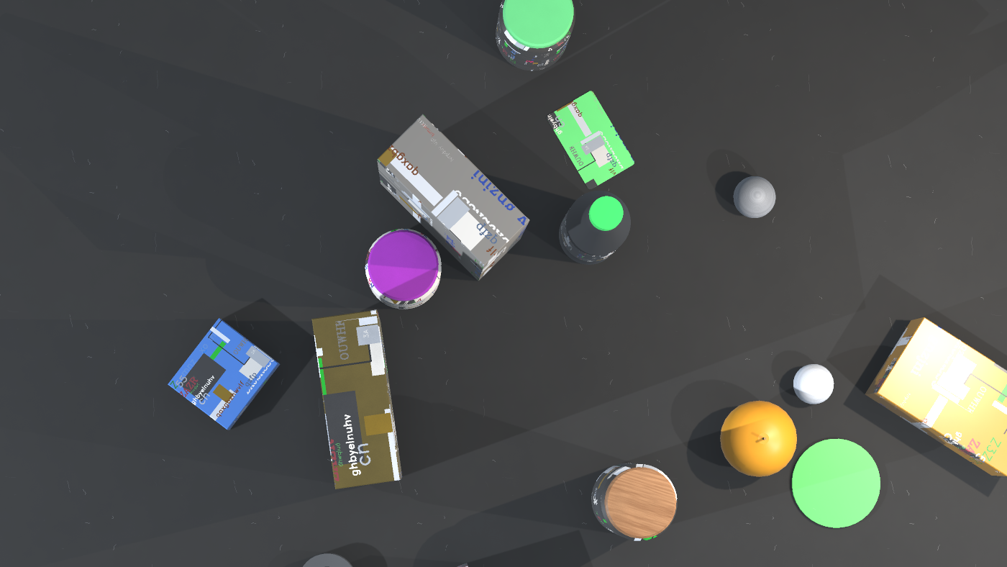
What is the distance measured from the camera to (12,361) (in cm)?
237.7

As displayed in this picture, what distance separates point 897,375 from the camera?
2.342m

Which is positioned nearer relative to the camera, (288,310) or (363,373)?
(363,373)

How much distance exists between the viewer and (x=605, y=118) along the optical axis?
2.413 m

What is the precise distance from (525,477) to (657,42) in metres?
0.455

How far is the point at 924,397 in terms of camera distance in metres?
2.341

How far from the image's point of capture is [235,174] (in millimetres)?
2397

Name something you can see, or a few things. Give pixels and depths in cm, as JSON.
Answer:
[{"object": "card", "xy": [590, 139], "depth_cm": 241.1}, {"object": "coaster", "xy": [836, 483], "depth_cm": 239.4}]

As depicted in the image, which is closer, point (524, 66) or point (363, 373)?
point (363, 373)

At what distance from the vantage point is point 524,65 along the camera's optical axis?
7.818 feet

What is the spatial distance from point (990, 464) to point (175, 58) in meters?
0.898

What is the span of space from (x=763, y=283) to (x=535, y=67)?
0.314 meters

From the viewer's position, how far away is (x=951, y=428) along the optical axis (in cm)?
234.0

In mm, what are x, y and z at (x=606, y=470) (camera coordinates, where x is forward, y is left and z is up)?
(2365, -101, -184)

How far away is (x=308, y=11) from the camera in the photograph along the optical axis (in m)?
2.411

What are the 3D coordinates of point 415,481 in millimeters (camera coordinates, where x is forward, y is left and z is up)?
(2383, 87, -196)

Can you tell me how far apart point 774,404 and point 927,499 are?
0.621 feet
